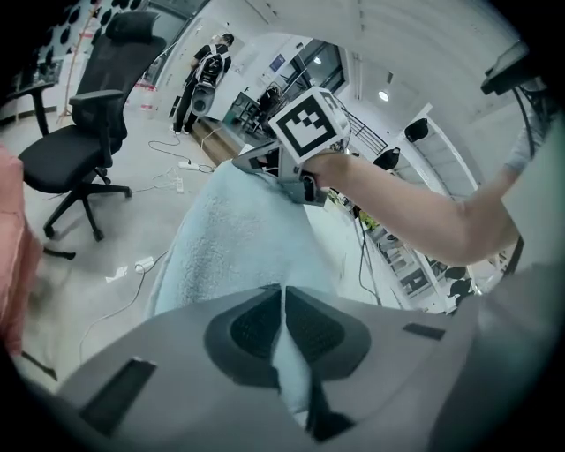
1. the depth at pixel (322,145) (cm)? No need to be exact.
Estimated at 13 centimeters.
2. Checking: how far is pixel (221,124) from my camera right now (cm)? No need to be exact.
Pixel (221,124) sits about 225 centimeters away.
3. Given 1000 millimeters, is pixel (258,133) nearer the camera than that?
no
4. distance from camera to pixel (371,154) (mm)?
Its depth is about 4881 millimeters.
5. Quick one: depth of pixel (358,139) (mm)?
Maybe 5003 millimeters.
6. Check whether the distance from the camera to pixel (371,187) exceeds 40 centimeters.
no
